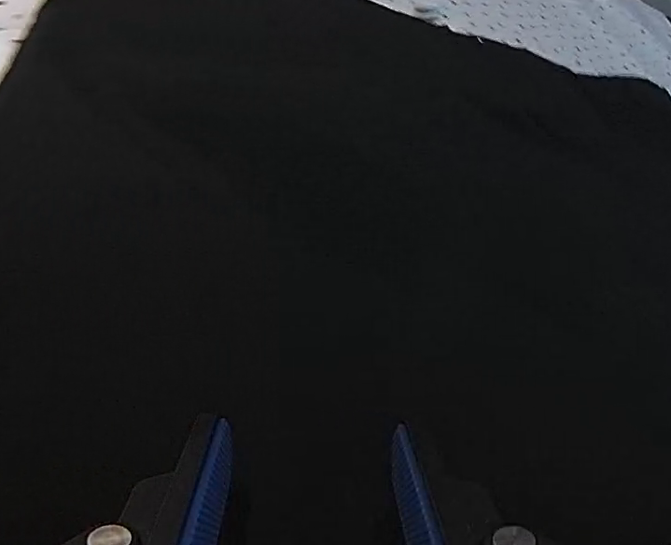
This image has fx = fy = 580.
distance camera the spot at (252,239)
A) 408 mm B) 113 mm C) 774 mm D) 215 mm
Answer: D)
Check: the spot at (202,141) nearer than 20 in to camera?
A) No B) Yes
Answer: B)
